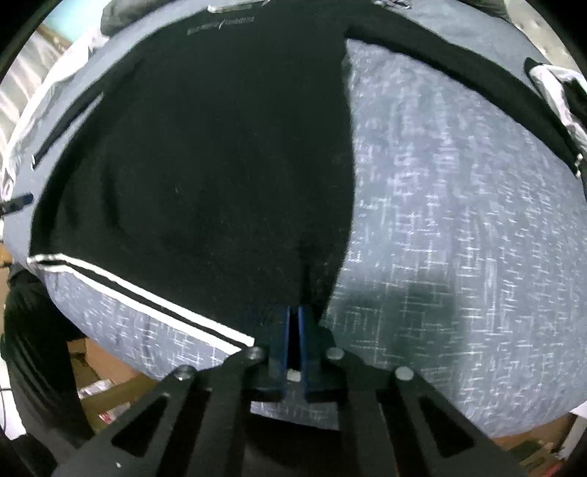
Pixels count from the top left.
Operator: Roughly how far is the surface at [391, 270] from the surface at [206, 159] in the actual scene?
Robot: approximately 15.8 centimeters
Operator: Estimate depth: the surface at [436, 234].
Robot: approximately 12.6 centimeters
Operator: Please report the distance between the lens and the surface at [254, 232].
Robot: approximately 14.6 centimeters
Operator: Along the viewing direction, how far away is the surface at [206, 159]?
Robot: approximately 16.1 centimeters
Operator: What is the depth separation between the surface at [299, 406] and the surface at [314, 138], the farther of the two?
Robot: approximately 3.6 centimeters
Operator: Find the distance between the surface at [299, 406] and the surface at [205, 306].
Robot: approximately 8.9 centimeters
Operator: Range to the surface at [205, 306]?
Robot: approximately 13.7 centimeters
